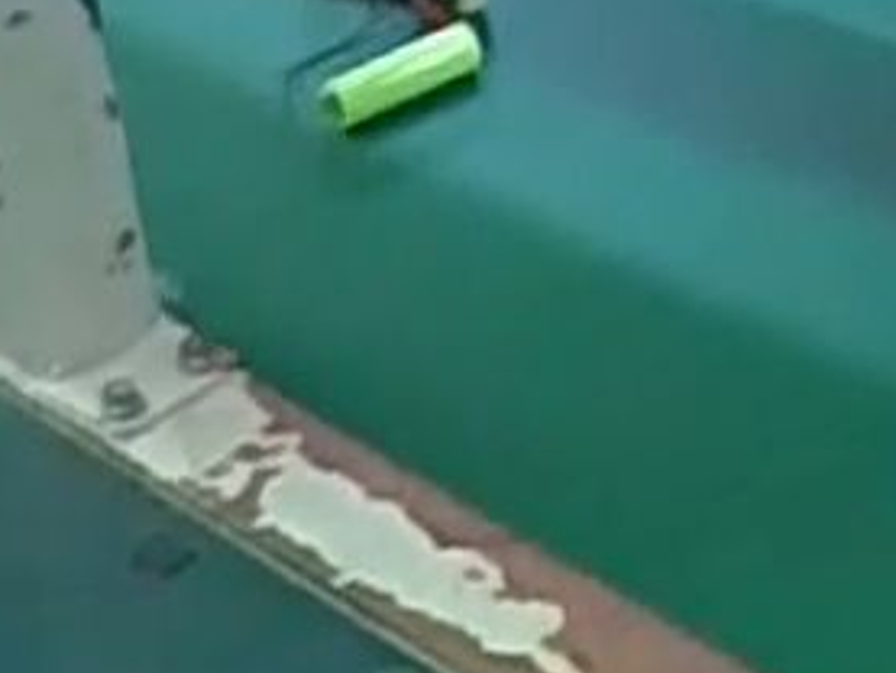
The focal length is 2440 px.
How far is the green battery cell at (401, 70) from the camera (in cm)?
69.2
